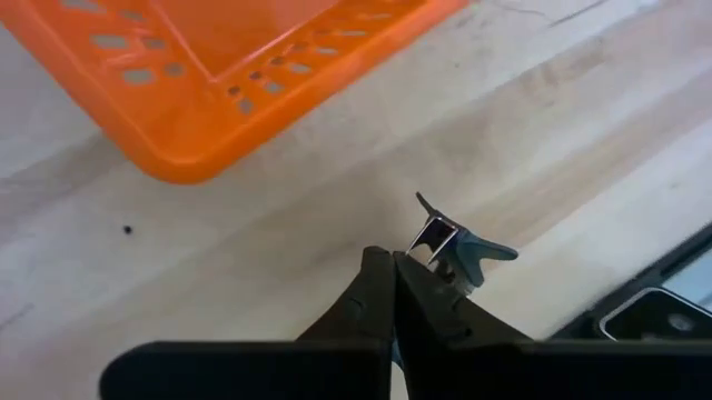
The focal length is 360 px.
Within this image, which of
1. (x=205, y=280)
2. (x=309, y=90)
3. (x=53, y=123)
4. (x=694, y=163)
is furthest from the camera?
(x=694, y=163)

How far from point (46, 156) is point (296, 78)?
0.274ft

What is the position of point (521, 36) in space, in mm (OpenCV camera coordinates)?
(62, -65, 138)

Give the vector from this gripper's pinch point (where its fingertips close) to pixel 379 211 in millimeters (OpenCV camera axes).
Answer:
(-2, -17, 33)

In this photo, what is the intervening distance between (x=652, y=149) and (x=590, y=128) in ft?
0.160

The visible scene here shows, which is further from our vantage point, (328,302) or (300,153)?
(328,302)

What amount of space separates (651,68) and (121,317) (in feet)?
0.799

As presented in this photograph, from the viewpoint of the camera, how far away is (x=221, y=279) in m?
0.130

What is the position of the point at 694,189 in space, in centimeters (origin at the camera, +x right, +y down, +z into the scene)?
(19.3, -0.9, 20.5)

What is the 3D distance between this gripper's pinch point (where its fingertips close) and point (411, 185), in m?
0.044

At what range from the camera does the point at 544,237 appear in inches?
6.99

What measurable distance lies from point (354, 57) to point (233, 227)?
81mm

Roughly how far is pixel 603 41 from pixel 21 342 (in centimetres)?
24.4

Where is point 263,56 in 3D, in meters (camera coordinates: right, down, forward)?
(-0.029, -0.045, 0.107)

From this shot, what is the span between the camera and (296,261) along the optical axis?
13.7 cm

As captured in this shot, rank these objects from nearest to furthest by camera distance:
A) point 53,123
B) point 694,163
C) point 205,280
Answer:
point 53,123, point 205,280, point 694,163

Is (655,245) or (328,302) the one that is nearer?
(328,302)

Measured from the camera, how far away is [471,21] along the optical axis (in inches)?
5.10

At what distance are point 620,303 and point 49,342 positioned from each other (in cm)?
26.3

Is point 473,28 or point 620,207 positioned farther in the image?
point 620,207

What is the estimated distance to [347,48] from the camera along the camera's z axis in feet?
0.231

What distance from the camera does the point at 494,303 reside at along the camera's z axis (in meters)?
0.181

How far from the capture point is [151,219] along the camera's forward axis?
0.379ft

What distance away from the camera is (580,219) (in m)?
0.182

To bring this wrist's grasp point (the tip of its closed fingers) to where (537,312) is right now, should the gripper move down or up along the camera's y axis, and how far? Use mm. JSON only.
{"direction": "down", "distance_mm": 39}

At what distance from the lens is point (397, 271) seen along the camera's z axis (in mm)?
90

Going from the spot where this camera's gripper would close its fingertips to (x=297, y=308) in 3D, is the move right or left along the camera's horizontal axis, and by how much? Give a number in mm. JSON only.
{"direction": "left", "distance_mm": 35}
